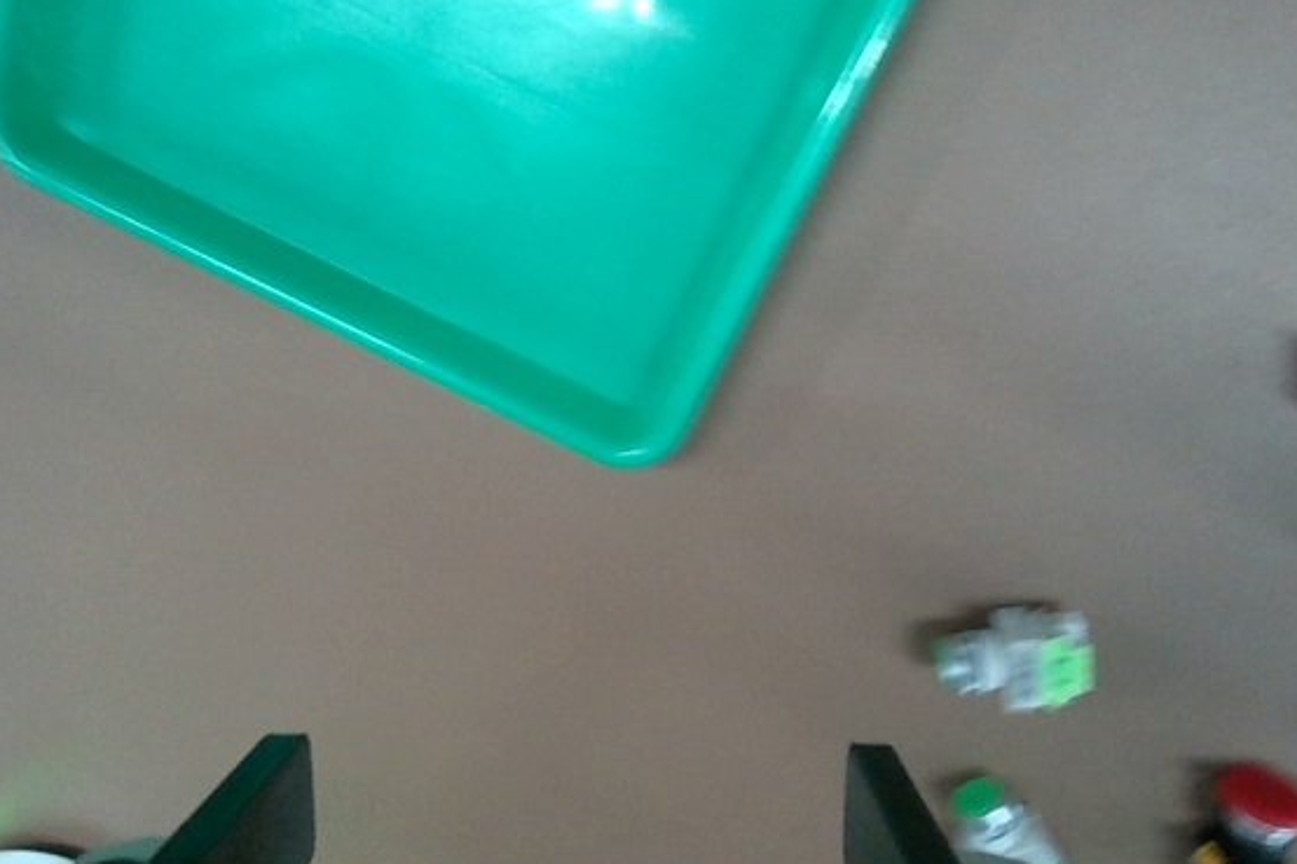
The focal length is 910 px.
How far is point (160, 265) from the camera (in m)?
0.424
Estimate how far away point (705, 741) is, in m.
0.479
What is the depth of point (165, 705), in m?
0.524
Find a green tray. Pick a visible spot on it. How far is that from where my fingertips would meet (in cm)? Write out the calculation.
Where the fingertips would meet: at (580, 795), depth ≈ 16.4 cm
Green tray: at (654, 429), depth ≈ 39.1 cm
Forward = object depth - fingertip depth = 39.1 - 16.4 = 22.7 cm
Right of the fingertips ≈ 1.8 cm
Down from the fingertips ≈ -7.2 cm
Total distance = √(forward² + right² + down²) = √(22.7² + 1.8² + (-7.2)²) = 23.9 cm
